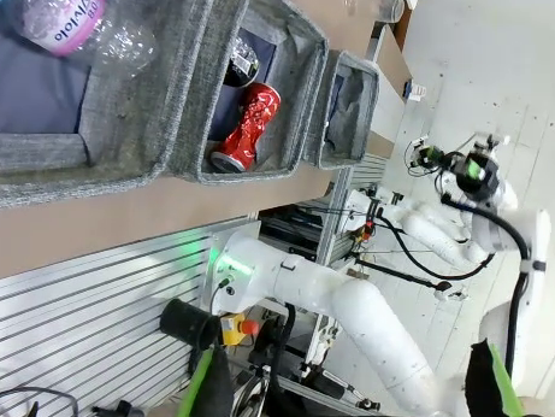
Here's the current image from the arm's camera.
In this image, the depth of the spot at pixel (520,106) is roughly 302.8 cm.
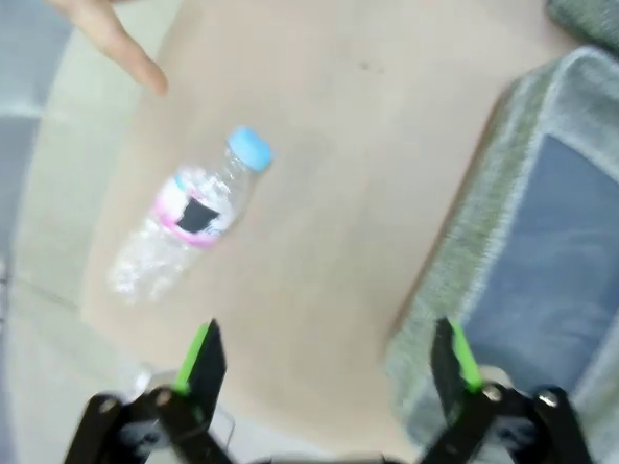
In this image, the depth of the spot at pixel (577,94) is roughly 21.7 cm.
